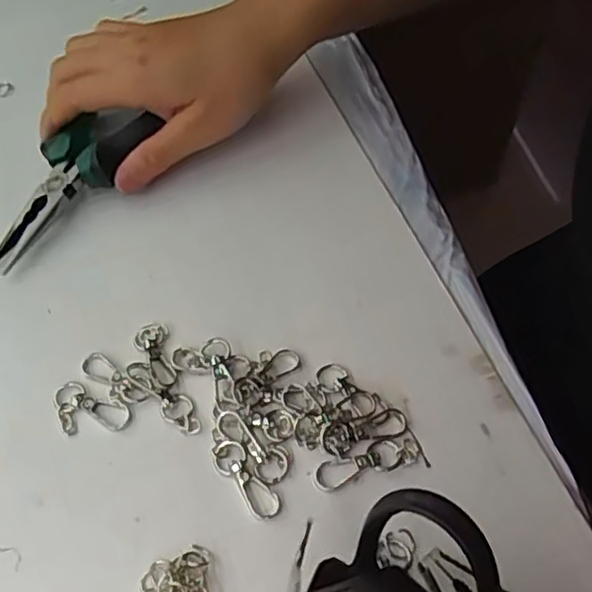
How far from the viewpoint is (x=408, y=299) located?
344mm

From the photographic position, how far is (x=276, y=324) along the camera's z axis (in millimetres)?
334

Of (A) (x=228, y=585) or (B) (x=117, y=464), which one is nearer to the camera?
(A) (x=228, y=585)

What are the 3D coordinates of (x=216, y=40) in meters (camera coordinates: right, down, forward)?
(-0.043, -0.136, 0.368)

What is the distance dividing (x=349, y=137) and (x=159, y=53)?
119mm

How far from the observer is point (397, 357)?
0.326 meters

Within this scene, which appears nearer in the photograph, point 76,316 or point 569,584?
point 569,584

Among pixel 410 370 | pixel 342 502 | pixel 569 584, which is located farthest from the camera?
pixel 410 370

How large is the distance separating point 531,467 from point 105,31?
12.99 inches

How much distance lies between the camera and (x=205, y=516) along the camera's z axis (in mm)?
284

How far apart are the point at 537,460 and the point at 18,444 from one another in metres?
0.236

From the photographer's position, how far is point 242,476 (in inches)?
11.40

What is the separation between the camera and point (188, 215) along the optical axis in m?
0.383

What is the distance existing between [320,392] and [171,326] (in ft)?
0.277

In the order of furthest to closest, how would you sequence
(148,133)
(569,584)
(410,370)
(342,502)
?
1. (148,133)
2. (410,370)
3. (342,502)
4. (569,584)

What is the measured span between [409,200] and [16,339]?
225 mm

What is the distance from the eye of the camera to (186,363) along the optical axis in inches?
12.82

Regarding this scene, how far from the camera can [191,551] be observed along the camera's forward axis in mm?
274

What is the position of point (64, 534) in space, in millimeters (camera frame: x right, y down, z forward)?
(-101, 104, 281)

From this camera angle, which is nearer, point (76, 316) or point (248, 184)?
point (76, 316)

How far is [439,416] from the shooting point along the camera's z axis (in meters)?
0.309

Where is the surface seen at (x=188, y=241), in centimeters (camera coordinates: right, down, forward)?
(-6.1, -3.0, 37.4)

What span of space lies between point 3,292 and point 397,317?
0.209m
